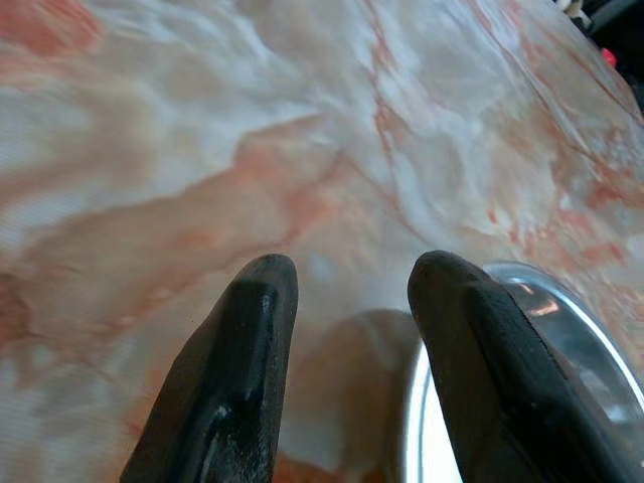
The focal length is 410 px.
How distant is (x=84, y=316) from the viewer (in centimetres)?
11.9

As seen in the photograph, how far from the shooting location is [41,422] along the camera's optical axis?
10.4cm

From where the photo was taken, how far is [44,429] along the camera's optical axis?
10.3 centimetres

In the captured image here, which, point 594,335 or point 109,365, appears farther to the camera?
point 594,335

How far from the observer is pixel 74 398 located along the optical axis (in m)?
0.109

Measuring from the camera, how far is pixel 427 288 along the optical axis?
0.307ft

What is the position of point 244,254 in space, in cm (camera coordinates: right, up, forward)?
(-3.1, -0.5, 15.7)

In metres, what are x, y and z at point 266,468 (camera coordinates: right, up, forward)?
(-0.010, -0.039, 0.070)

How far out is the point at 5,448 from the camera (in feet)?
0.322

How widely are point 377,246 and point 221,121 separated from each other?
0.093 m

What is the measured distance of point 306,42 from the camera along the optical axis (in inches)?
9.40

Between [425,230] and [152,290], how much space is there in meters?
0.149

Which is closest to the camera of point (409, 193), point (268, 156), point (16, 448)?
point (16, 448)

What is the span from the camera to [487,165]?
0.304 meters

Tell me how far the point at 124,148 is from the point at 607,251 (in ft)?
1.315

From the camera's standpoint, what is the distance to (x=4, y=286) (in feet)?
0.365

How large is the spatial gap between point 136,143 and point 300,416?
0.116m

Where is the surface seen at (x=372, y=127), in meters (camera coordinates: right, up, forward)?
(0.028, 0.066, 0.241)

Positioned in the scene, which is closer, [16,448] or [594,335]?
[16,448]

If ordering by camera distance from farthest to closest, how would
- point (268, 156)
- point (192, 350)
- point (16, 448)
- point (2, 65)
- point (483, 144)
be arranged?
point (483, 144)
point (268, 156)
point (2, 65)
point (16, 448)
point (192, 350)

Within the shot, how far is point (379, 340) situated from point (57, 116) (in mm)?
149

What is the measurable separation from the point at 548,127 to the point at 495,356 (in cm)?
43.3
